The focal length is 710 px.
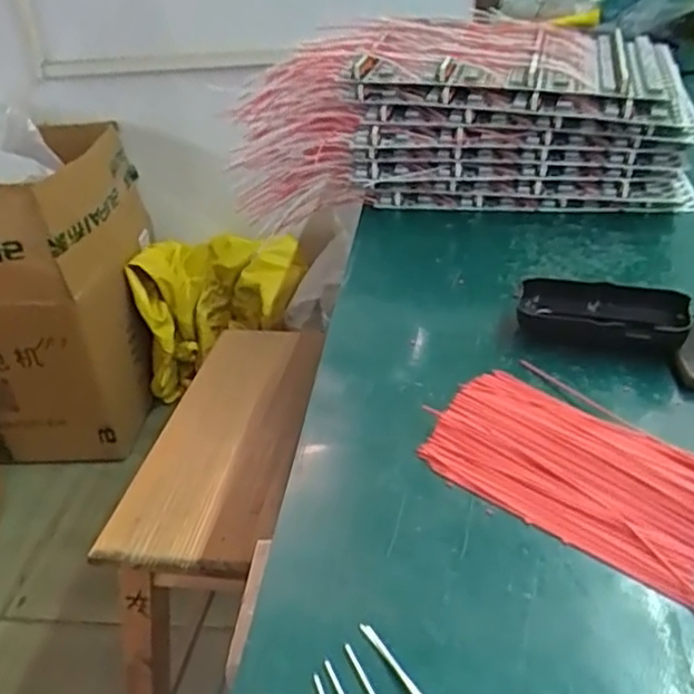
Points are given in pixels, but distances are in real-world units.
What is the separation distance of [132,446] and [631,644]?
4.202 ft

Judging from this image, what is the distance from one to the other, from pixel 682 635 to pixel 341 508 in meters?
0.16

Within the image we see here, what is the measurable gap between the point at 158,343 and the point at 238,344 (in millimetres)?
583

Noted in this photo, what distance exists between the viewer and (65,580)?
1169mm

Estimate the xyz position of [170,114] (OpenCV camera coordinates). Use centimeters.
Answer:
(-32.3, -42.8, 132.7)

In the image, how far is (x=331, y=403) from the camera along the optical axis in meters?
0.43

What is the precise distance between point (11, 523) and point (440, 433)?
1184 mm

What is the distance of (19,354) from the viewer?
1286 millimetres

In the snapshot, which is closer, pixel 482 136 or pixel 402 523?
pixel 402 523

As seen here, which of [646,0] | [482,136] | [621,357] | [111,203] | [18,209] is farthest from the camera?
[111,203]

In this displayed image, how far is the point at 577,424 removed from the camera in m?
0.38

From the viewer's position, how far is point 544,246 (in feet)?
1.91

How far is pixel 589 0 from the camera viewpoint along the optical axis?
1.03 meters

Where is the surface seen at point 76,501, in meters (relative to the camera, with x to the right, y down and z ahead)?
(-0.510, 0.292, 1.352)

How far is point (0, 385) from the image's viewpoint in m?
1.33

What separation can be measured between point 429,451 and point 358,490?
0.04 metres

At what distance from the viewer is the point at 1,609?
1155 mm

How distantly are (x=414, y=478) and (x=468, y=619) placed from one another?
0.09 meters

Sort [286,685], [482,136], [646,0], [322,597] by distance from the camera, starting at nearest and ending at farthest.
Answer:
[286,685] < [322,597] < [482,136] < [646,0]

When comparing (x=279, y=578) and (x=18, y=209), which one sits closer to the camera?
(x=279, y=578)

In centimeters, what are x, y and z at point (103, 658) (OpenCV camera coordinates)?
(-37.7, 48.2, 110.2)

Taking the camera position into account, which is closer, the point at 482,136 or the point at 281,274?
the point at 482,136

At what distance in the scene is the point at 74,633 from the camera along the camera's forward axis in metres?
1.13
